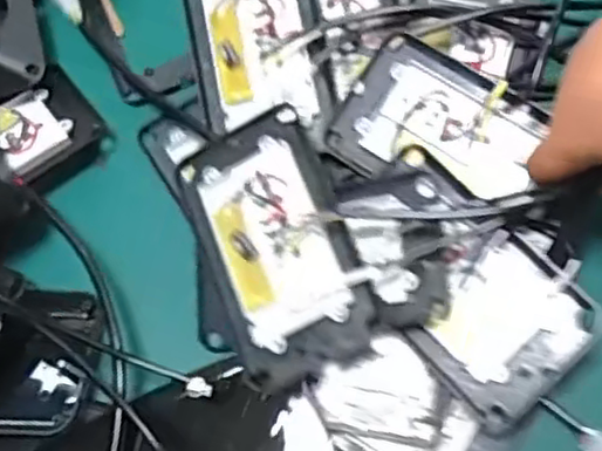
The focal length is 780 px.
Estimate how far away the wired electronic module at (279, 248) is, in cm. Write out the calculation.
Edge pixels: (225, 135), (321, 371)
Physical size ≈ 15.0 cm
Size in the image = √((321 - 225)² + (371 - 135)²) = 255 px
Distance from the camera = focal length × physical size / size in the image = 780 × 15.0 / 255 = 45.9 cm
